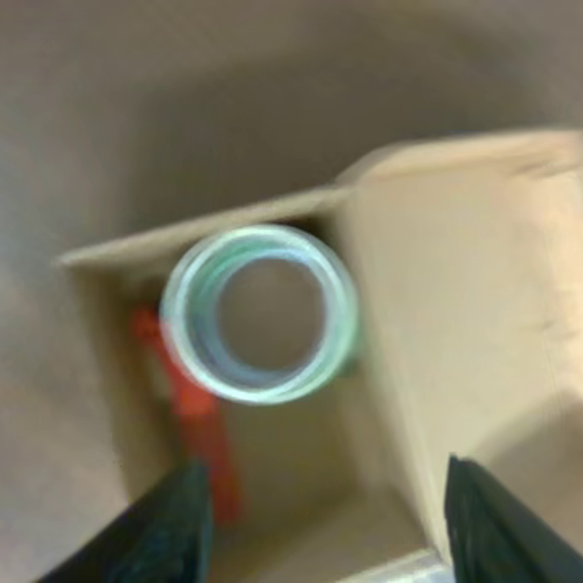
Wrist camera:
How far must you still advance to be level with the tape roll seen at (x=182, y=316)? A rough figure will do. 165 mm
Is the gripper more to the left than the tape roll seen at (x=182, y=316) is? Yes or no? no
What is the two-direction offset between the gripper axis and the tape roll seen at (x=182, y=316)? left 76 mm, down 52 mm
